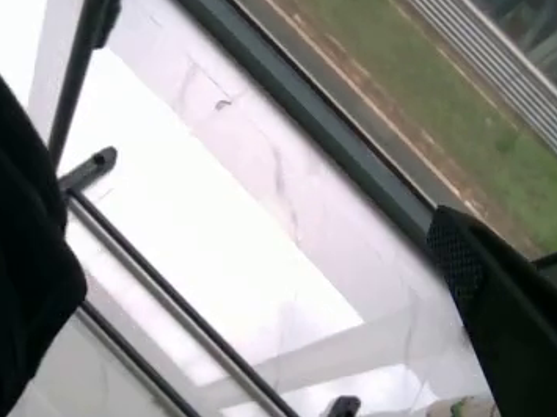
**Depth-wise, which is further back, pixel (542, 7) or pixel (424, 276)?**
pixel (424, 276)

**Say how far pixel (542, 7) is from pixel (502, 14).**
0.068 metres

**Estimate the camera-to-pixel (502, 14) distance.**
1.135 metres

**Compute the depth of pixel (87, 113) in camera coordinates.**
1.192 metres

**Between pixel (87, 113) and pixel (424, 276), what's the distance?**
1.050 metres

